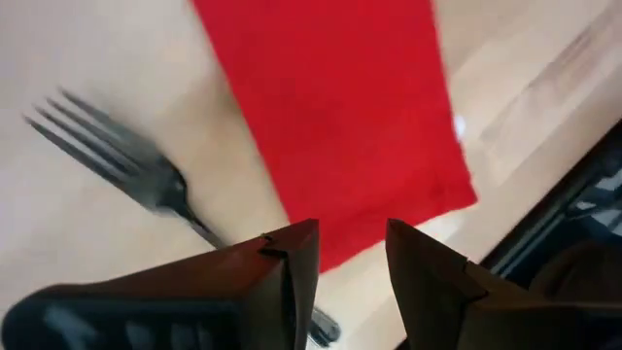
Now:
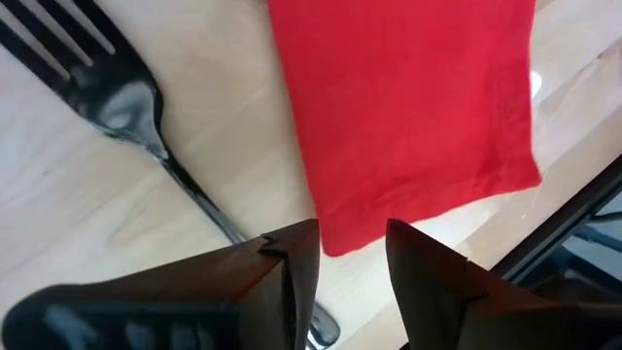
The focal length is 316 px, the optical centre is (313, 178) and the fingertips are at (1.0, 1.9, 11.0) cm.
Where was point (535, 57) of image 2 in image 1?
[460, 104]
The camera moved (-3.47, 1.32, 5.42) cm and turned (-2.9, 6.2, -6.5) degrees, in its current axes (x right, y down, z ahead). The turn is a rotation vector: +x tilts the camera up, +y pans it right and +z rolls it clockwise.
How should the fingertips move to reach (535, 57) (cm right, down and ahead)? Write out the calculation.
Match in image 1: (460, 104)
Lens distortion: small
With the camera's turn undone = (460, 104) rotated by (2.9, -6.2, 6.5) degrees = (430, 105)
Disparity in x = 430 - 535 = -105 px
Pixels from centre = 430 - 313 = 117 px
Depth = (focal length · move right - pixels from centre · move ahead) / disparity = (316 · (-3.47) - 117 · 5.42) / (-105) = (-1096.52 - 634.14) / (-105) = -1730.66 / (-105) = 16.5 cm
Right of the camera = (x - centre x) · depth / focal length = (535 - 313) · 16.5 / 316 = 11.6 cm
Down from the camera = (y - centre y) · depth / focal length = (57 - 178) · 16.5 / 316 = -6.3 cm
From the fingertips = (right, down, depth) - fingertips = (11.6, -6.3, 16.5) - (1.0, 1.9, 11.0) = (10.6, -8.2, 5.5) cm
If I closed now, would that point be between the fingertips? no
